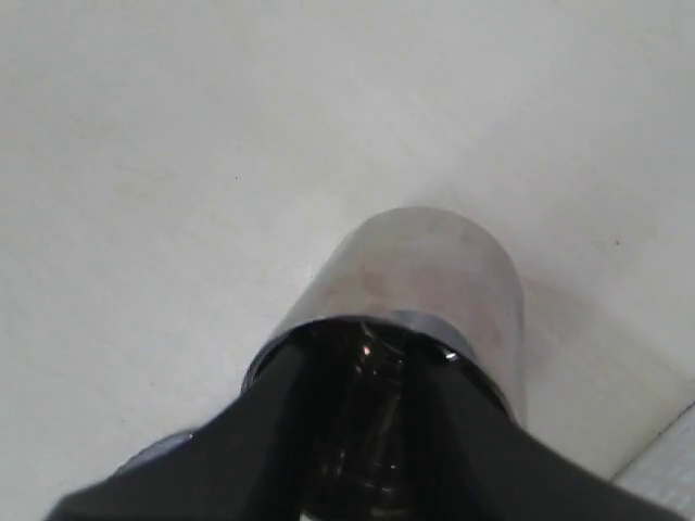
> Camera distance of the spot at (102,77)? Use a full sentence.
Along the camera's viewing axis, the spot at (102,77) is 0.223 m out.
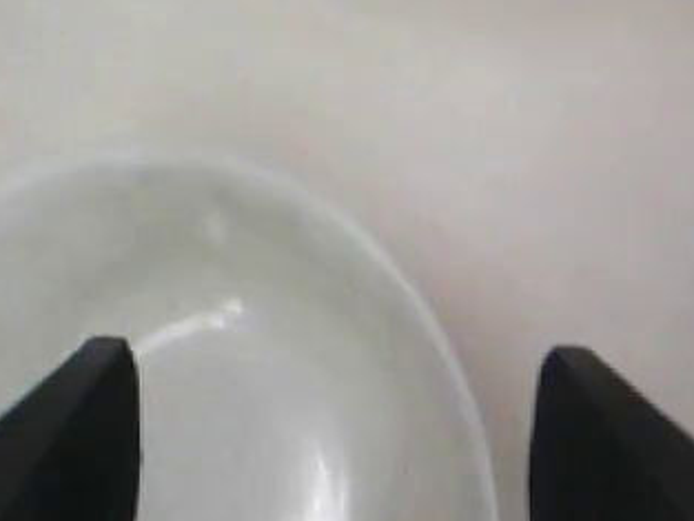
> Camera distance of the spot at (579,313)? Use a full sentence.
Along the camera's viewing axis, the spot at (579,313) is 0.230 m out.
